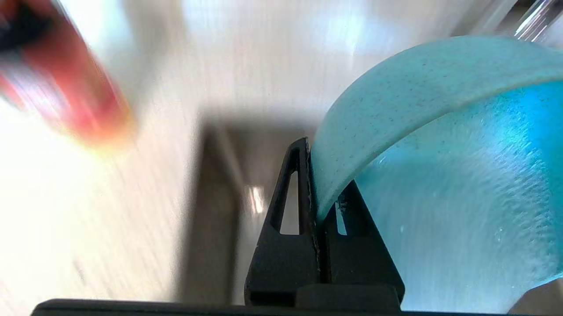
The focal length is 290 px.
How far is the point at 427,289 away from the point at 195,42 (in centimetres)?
26.9

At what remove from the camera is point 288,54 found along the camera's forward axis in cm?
27.7

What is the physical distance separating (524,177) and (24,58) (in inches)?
10.03

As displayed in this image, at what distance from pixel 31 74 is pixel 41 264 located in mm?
120

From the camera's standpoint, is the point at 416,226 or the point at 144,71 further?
the point at 144,71

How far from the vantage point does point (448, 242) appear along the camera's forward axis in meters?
0.14

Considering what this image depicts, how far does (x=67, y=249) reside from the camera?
0.623ft

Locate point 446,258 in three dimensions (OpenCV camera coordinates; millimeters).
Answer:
(81, 47, 139)

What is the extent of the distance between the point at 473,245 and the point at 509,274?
0.067ft

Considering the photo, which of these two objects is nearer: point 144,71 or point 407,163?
point 407,163

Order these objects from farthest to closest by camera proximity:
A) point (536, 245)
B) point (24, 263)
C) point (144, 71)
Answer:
point (144, 71) > point (24, 263) > point (536, 245)

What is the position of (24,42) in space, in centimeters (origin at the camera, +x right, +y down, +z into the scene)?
(-13.4, -6.3, 14.8)

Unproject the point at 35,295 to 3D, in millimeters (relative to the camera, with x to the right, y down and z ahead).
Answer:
(-154, 83, 178)

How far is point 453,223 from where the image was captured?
0.14 metres

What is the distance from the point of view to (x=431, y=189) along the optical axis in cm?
14.0

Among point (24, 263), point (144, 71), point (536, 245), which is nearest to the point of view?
point (536, 245)

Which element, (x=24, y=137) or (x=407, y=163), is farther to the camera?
(x=24, y=137)

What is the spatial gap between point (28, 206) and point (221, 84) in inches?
6.65

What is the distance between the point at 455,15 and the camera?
0.27 meters

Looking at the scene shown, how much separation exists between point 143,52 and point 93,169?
0.12 meters

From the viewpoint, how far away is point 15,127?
0.728 ft

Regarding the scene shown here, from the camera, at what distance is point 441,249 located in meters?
0.14

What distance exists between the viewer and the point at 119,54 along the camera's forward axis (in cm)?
26.0
